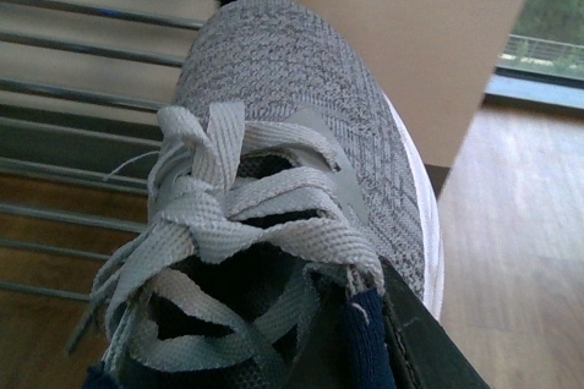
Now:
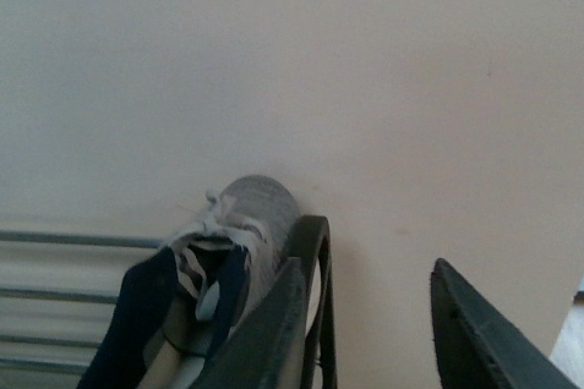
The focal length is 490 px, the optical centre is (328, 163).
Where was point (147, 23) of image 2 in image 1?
out of view
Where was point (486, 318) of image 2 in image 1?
on the gripper
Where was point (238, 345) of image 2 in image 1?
on the gripper
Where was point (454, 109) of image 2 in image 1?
out of view
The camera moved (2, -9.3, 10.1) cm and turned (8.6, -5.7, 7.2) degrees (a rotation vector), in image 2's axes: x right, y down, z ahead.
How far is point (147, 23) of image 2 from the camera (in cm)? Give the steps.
In image 1: out of view, so can't triangulate
Depth ≈ 35.4 cm
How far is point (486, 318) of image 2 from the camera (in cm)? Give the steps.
In image 1: it moves with the camera, so can't triangulate
Depth ≈ 7.8 cm
